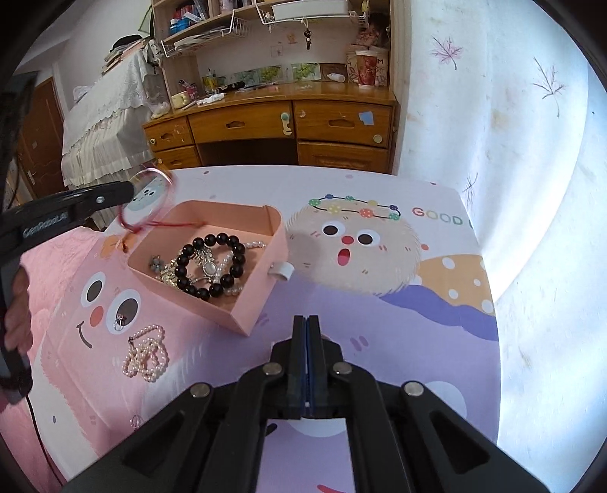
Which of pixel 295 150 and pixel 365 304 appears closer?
pixel 365 304

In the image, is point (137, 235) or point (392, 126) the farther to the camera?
point (392, 126)

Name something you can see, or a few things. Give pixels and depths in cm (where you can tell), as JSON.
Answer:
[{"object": "wooden desk", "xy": [288, 125], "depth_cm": 73.4}, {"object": "pink tray", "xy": [258, 292], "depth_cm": 20.7}, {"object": "pearl necklace", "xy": [146, 354]}, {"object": "small ring", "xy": [119, 322]}, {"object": "black bead bracelet", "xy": [212, 262]}]

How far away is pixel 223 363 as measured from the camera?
0.623 ft

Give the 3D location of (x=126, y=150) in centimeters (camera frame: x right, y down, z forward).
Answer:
(-97.7, -60.8, 88.3)

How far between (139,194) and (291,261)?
1.413 feet

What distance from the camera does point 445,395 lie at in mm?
151

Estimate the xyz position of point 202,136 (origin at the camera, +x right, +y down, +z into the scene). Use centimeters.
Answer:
(-44.8, -54.8, 84.4)

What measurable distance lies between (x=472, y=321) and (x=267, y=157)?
3.228 ft

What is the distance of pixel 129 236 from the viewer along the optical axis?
327 millimetres

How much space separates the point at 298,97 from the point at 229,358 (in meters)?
0.78

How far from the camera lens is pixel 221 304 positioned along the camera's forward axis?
0.23m

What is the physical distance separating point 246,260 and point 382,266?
0.15 metres

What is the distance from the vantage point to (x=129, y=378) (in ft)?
0.57

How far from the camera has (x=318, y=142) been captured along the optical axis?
2.500ft

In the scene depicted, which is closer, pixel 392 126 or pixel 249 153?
pixel 392 126

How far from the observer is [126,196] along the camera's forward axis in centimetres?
14.2

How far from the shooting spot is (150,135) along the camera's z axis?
87.2cm
